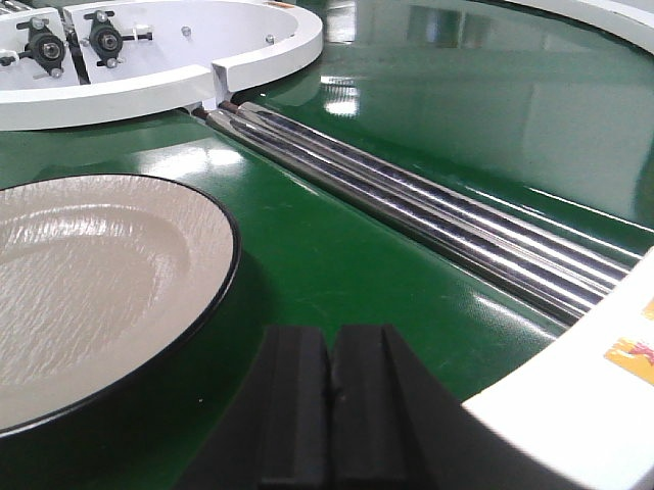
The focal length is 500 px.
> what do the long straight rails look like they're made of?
shiny metal
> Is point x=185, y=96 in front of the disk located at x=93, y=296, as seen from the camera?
no
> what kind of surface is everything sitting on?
a smooth, shiny green surface
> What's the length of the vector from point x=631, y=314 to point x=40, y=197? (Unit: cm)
37.5 cm
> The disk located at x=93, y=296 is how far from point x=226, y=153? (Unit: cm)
23.7 cm
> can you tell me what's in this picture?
a dark gripper reaches over a glossy green surface with a beige round disk on the left, silvery rails running diagonally, a curved white rail at the top left and a white item with a red and yellow print on the right.
